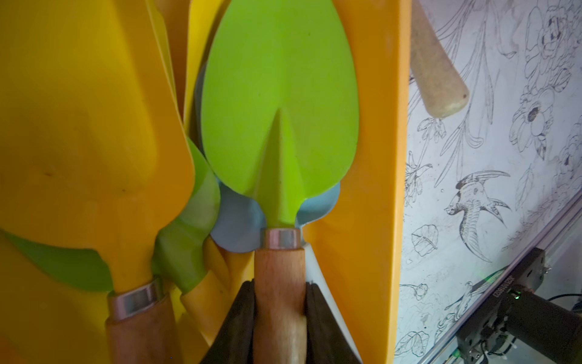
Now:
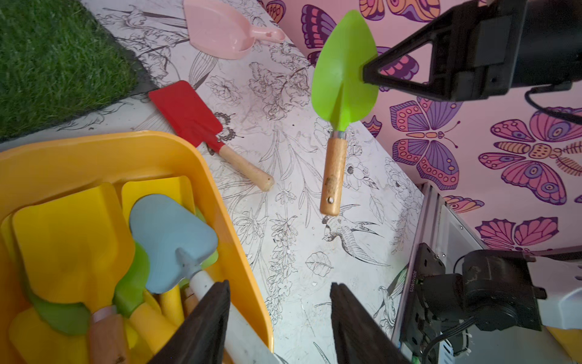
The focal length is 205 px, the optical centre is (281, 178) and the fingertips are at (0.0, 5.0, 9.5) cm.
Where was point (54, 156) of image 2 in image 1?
out of view
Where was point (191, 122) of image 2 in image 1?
out of view
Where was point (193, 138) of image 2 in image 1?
out of view
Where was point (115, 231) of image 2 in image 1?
[149, 117]
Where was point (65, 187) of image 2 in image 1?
out of view
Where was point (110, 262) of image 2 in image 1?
[143, 182]
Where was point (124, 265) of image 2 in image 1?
[175, 203]
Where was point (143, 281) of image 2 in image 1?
[206, 219]
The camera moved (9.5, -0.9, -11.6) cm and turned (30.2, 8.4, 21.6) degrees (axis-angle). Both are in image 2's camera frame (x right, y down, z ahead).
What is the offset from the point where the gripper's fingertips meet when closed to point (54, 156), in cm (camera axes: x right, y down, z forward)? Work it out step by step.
Same point in image 1: out of view, so can't triangulate
Estimated depth ≈ 16.6 cm
Right of the camera = (x − centre x) × depth ÷ focal length = (54 − 281) × 16.6 ÷ 205 = -18.4 cm
Down from the camera = (y − centre y) × depth ÷ focal length = (156 − 178) × 16.6 ÷ 205 = -1.8 cm
Offset = (right, down, depth) − fingertips = (-18.4, -1.8, 16.6) − (0.0, 5.0, 9.5) = (-18.4, -6.8, 7.1) cm
Between the fingers? no
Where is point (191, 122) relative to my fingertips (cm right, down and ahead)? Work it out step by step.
Same point in image 1: out of view, so can't triangulate
Estimated depth ≈ 28.5 cm
Right of the camera ≈ -12.5 cm
Down from the camera ≈ -7.3 cm
Offset = (right, down, depth) − fingertips = (-12.5, -7.3, 28.5) − (0.0, 5.0, 9.5) = (-12.5, -12.3, 19.0) cm
Between the fingers? no
